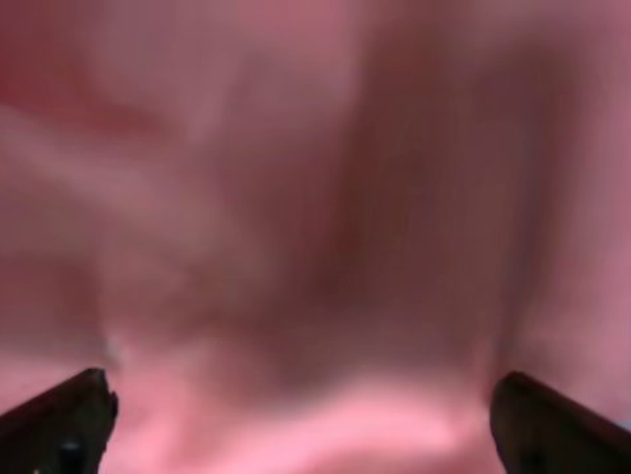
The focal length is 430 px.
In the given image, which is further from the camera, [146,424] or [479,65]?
[146,424]

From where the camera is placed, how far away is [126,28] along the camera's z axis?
0.08m

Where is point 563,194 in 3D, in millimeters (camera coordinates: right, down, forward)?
(49, -8, 86)

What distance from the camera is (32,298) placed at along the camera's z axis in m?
0.10

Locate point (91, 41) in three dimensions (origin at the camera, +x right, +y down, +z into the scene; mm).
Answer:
(-46, -40, 84)

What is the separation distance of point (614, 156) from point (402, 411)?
0.228ft

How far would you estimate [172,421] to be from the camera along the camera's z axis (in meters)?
0.10

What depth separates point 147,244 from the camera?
0.10m

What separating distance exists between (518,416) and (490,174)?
4.9cm

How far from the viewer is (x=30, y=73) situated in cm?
8.6

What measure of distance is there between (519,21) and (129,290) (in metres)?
0.10

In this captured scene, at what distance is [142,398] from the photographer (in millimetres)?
103

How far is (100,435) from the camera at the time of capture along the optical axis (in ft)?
0.29

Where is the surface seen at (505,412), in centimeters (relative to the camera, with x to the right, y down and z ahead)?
(4.0, 3.7, 9.1)

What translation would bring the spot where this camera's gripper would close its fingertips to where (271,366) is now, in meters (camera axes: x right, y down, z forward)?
(-0.007, -0.004, 0.007)

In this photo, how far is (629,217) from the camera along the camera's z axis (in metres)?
0.08

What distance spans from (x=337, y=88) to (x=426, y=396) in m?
0.07

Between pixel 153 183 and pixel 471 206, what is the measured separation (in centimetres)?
6.9

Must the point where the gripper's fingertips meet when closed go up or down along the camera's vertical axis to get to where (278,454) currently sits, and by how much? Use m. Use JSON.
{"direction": "down", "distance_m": 0.018}

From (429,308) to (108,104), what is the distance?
0.270ft

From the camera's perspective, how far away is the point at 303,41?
0.09 m

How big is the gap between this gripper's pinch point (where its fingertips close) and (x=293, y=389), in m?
0.007

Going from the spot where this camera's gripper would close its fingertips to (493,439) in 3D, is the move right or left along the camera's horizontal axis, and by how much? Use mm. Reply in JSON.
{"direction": "right", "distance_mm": 43}
